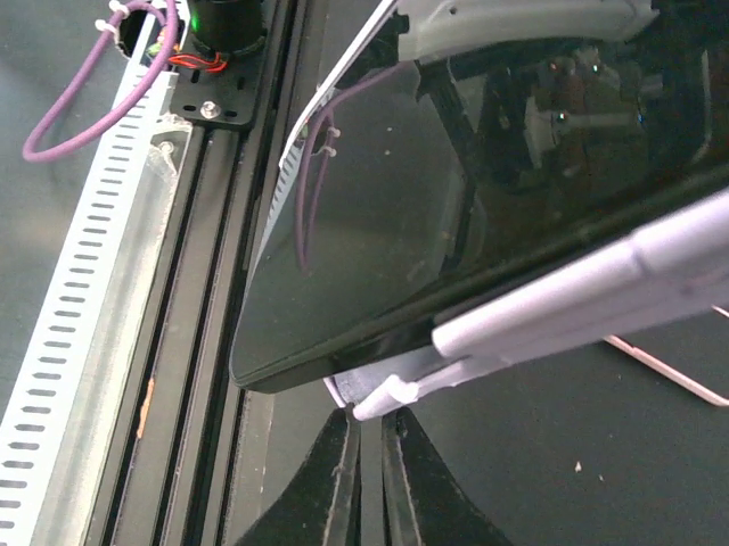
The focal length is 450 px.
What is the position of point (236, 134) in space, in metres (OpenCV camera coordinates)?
(-0.108, -0.122, 0.387)

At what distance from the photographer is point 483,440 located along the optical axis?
318 millimetres

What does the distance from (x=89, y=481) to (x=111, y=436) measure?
0.094 ft

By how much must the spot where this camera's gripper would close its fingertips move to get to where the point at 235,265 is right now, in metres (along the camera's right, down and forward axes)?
(-0.099, -0.040, 0.249)

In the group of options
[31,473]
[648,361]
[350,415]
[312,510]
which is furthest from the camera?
[648,361]

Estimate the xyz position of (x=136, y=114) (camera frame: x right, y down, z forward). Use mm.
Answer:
(-194, -139, 383)

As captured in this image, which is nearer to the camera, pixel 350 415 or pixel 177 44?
pixel 350 415

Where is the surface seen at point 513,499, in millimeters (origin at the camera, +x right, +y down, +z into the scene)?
(106, 156, 306)

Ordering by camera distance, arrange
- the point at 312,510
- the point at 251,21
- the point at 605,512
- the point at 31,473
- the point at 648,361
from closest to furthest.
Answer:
the point at 312,510, the point at 31,473, the point at 605,512, the point at 648,361, the point at 251,21

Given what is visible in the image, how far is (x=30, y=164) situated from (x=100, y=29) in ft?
0.479

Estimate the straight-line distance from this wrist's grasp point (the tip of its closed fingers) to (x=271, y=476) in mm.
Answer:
232

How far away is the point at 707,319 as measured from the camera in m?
0.362

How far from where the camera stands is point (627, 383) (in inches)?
13.56

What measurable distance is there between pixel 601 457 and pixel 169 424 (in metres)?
0.309

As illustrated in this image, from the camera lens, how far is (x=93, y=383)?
0.995 feet

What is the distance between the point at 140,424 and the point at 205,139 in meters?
0.235

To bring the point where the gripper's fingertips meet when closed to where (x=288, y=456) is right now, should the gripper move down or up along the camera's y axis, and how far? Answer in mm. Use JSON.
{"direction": "down", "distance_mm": 90}

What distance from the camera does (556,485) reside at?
31.2 centimetres

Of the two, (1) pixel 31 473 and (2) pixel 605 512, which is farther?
(2) pixel 605 512

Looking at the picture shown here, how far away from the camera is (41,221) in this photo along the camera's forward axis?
1.115 feet

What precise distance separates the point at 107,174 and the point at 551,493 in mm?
416

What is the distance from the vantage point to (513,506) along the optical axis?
304 millimetres

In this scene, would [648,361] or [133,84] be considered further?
[133,84]

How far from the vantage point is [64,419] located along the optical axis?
11.55 inches

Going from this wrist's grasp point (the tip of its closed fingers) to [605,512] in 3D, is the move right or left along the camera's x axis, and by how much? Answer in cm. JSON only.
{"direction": "right", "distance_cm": 16.9}

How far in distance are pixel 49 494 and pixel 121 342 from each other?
10.1 cm

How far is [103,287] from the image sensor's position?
32.7cm
